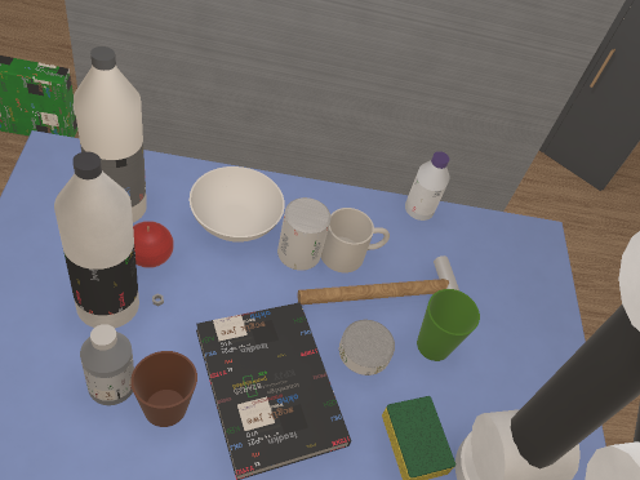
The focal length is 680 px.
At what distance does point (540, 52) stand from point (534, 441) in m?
0.840

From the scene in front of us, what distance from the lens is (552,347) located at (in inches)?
44.92

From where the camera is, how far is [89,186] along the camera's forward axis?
2.730ft

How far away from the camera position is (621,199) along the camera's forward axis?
8.619 feet

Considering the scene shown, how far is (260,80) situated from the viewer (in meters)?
1.458

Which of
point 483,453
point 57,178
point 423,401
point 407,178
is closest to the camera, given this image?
point 483,453

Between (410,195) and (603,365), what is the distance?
0.631 meters

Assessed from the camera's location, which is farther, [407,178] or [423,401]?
[407,178]

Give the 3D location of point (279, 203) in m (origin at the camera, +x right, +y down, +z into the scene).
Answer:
(-0.068, -0.063, 1.187)

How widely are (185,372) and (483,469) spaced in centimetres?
43.0

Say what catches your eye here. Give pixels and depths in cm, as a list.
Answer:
- can (367, 347): 104.4 cm
- cup (164, 386): 98.2 cm
- bottle (98, 244): 87.7 cm

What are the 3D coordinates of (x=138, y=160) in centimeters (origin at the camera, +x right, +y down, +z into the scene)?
(-27.3, -12.0, 107.0)

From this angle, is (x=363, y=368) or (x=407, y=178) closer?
(x=363, y=368)

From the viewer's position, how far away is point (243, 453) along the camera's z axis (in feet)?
3.053

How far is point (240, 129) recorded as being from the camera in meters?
1.572

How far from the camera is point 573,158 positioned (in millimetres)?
2630

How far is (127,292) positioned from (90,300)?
4.7cm

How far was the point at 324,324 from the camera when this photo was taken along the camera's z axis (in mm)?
1099
